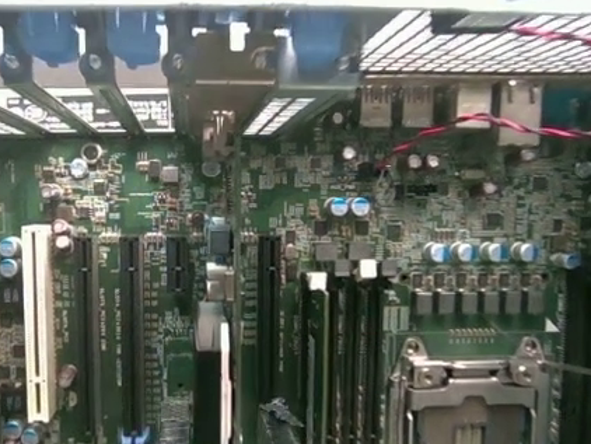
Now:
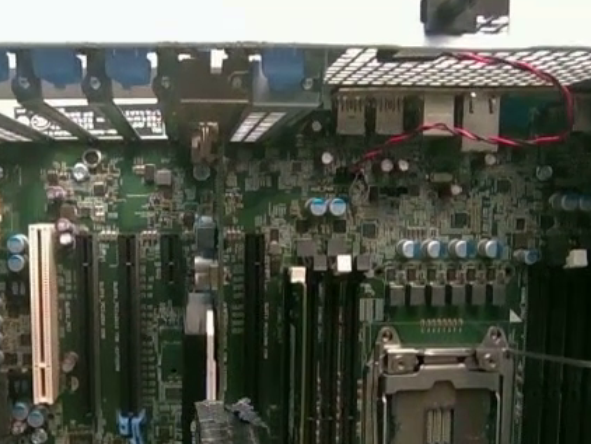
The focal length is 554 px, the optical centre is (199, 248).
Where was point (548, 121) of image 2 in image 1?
[589, 113]
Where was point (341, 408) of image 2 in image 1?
[362, 425]
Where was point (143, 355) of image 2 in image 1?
[147, 368]
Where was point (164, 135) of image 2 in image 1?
[171, 128]
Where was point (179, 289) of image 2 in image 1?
[187, 296]
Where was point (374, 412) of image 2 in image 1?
[399, 430]
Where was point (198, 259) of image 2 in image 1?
[210, 266]
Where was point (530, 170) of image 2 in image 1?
[568, 166]
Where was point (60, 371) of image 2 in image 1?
[57, 386]
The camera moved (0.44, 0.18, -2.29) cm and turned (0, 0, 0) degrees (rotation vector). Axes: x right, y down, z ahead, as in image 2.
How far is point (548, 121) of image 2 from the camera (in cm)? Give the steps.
In image 1: (589, 113)
Lens distortion: too large to triangulate
Depth ≈ 26.6 cm
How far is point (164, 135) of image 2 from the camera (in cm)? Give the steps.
In image 1: (171, 128)
Lens distortion: small
With the camera's turn undone = (171, 128) rotated by (0, 0, 0) degrees = (171, 128)
Disparity in x = 171 − 164 = 7 px, too small to triangulate
Depth ≈ 24.9 cm
